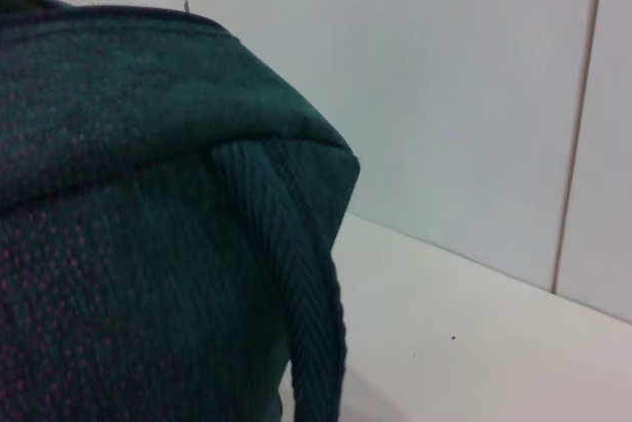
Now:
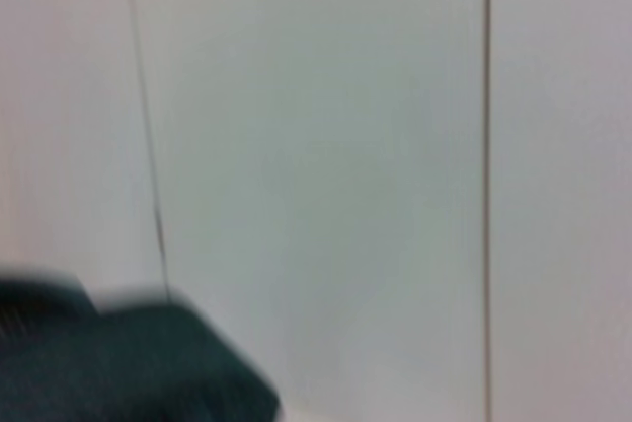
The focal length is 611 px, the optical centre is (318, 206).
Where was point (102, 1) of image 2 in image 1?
out of view
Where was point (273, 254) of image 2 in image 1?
[328, 66]
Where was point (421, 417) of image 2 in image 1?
[491, 249]
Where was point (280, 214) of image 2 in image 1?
[337, 15]
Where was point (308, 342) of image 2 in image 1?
[364, 168]
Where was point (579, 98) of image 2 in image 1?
out of view
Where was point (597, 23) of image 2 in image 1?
out of view
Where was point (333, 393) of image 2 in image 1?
[390, 223]
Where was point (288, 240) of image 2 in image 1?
[346, 48]
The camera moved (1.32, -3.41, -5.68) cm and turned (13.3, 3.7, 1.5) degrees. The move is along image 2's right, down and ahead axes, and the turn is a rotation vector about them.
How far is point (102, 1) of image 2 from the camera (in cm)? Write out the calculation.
Match in image 1: out of view, so can't triangulate
Depth by eye ≈ 57.0 cm
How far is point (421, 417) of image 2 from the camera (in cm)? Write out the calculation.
Match in image 1: (491, 249)
Lens distortion: small
Corrected for the turn = (491, 249) rotated by (-13.3, -3.7, -1.5) degrees = (458, 390)
Shift in x = 458 - 421 = 37 px
Pixels from centre = 458 - 318 = 140 px
Depth = (focal length × move right - pixels from centre × move ahead) / shift = (611 × 1.32 - 140 × (-5.68)) / 37 = (806.52 - (-795.2)) / 37 = 1601.72 / 37 = 43.3 cm
